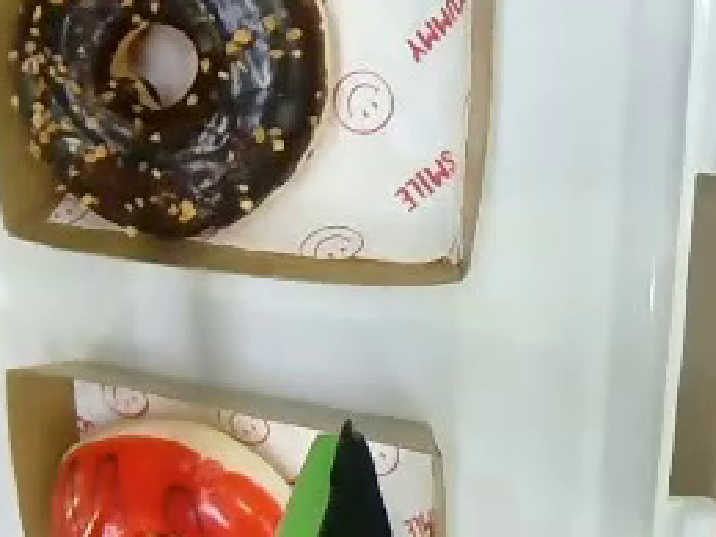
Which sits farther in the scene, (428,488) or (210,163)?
(428,488)

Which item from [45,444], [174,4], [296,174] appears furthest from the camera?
[45,444]

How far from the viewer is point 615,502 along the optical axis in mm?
298

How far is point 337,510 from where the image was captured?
13.3cm

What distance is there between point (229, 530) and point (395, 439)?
59 millimetres

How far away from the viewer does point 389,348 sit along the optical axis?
0.30m

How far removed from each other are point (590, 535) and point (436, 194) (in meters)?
0.12

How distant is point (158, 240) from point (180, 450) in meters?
0.07

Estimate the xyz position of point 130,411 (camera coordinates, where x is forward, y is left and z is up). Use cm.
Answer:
(31.3, 7.3, -4.6)

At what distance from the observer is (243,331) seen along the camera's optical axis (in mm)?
313

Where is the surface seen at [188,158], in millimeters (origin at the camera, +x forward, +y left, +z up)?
(266, 46, 29)

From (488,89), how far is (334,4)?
0.05m

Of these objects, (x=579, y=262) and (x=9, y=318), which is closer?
(x=579, y=262)

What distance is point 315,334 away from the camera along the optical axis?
0.31m

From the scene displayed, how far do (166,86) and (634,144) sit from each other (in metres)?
0.13

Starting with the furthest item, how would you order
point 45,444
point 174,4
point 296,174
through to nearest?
point 45,444, point 296,174, point 174,4

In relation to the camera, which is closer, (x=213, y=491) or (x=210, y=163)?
(x=210, y=163)

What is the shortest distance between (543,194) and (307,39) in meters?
0.08

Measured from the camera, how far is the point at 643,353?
0.915 ft

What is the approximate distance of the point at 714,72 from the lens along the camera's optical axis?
23.4 centimetres

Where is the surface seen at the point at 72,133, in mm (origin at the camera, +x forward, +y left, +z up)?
(271, 80, 35)

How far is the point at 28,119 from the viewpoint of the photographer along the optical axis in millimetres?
276

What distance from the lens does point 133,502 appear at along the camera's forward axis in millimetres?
303
